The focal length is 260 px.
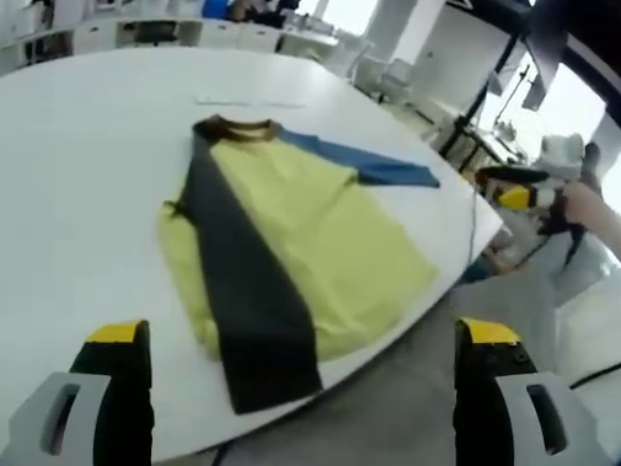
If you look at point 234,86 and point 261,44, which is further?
point 261,44

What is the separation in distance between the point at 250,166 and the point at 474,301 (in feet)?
1.381

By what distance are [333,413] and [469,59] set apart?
5448mm

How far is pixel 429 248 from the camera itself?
432mm

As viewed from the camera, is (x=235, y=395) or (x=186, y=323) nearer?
(x=235, y=395)

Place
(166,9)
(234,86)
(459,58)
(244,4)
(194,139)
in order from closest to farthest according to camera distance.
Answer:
(194,139)
(234,86)
(166,9)
(244,4)
(459,58)

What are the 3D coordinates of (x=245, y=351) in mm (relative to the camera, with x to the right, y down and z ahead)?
(-56, 105, 208)

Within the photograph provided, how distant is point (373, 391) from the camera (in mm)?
246

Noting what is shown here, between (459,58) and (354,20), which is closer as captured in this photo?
(459,58)

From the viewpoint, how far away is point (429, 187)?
60.1 centimetres

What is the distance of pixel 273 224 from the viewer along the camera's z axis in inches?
12.64

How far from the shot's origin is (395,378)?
267 mm

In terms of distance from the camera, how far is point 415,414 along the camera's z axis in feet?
0.755

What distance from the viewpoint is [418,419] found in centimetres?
22.6

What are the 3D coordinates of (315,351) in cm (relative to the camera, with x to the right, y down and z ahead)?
(0.6, 11.7, 24.0)

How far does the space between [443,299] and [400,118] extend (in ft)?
13.639

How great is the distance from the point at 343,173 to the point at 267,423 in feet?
1.310

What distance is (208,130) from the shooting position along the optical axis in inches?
15.51

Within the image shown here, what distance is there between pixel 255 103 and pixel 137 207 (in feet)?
1.376

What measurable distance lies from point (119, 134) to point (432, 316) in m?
0.593

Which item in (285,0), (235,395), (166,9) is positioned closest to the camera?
(235,395)

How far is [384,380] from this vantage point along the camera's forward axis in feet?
0.852

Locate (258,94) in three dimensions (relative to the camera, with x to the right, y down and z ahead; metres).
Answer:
(-0.138, -0.373, 0.624)
